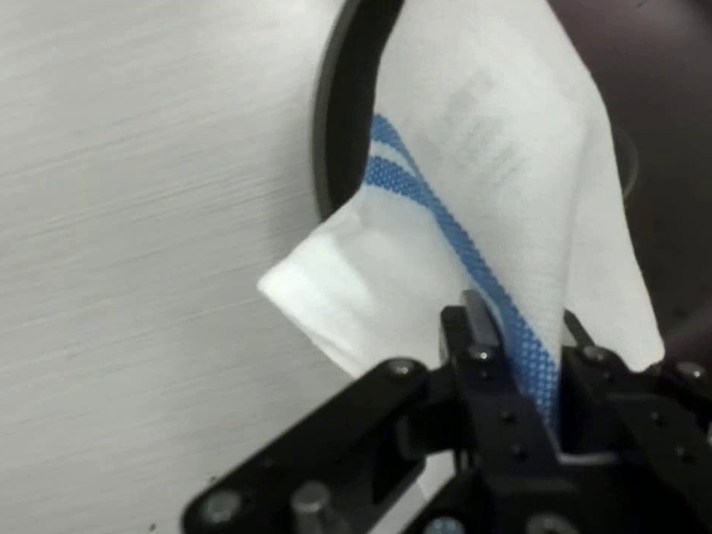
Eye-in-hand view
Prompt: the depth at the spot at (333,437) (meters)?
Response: About 0.099m.

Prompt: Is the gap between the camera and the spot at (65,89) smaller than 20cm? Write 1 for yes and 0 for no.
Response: 0

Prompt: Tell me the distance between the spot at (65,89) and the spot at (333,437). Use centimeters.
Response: About 34.2cm.

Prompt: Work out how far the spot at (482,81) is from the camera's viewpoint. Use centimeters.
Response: About 14.6cm.

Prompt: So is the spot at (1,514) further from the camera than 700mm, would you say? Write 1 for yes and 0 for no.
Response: 0

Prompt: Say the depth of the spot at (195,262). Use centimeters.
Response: About 36.2cm.

